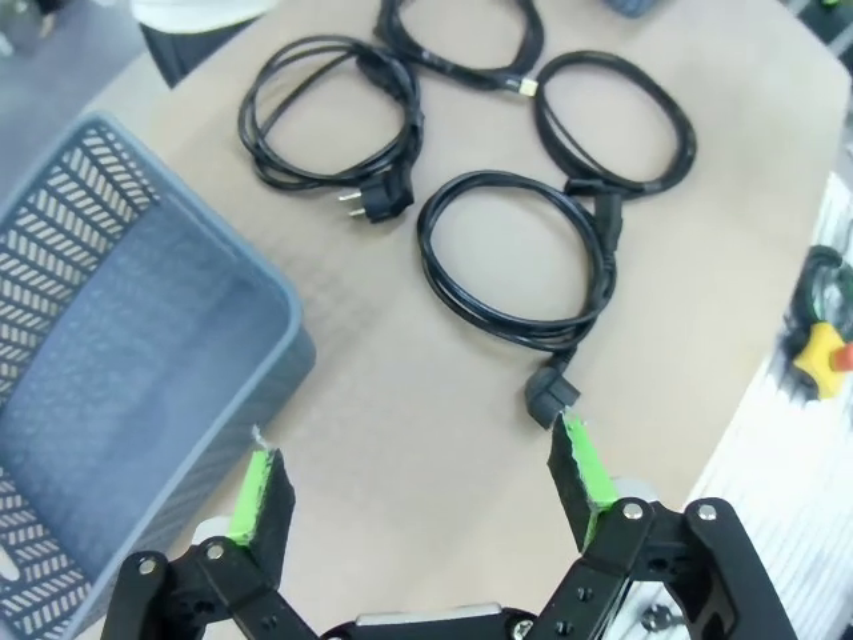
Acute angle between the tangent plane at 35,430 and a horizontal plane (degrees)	0
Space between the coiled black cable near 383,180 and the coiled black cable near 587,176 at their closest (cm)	10
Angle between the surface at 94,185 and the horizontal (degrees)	89
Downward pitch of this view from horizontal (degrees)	78
